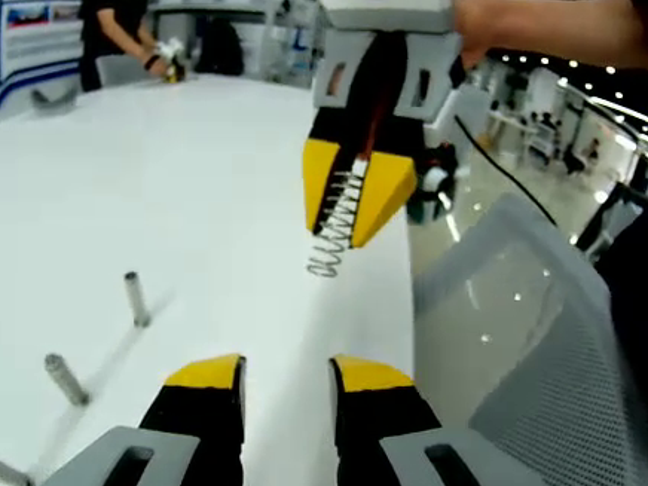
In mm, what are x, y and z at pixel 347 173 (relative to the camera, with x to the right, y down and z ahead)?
(12, -36, 160)

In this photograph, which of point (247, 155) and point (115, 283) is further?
point (247, 155)

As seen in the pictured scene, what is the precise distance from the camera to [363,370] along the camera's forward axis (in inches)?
3.73

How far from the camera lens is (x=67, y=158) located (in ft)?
1.44

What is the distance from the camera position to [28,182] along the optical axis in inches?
13.54

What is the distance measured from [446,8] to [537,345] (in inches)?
9.85

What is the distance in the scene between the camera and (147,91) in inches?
38.93

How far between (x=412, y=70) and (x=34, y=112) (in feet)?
3.76

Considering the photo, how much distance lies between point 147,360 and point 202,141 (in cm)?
52.5

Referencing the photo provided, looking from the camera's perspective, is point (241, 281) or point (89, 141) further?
point (89, 141)

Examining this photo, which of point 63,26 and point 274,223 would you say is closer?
point 274,223

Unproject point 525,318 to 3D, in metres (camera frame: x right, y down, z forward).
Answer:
(0.179, 0.070, 0.233)

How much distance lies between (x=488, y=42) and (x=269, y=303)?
305mm

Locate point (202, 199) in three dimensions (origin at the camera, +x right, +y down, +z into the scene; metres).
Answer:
(-0.173, -0.060, 0.425)

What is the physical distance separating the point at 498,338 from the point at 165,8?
2.73m

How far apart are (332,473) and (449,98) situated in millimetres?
241

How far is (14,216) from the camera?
276 mm

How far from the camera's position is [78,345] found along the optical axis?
0.20 metres

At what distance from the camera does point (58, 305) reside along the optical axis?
0.21 metres

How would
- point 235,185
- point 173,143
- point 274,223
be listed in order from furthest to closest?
point 173,143 → point 235,185 → point 274,223

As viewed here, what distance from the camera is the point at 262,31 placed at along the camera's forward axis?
2.01 m

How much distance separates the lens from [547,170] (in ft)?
14.73

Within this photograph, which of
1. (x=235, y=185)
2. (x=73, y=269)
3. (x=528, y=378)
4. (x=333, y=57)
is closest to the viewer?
(x=333, y=57)
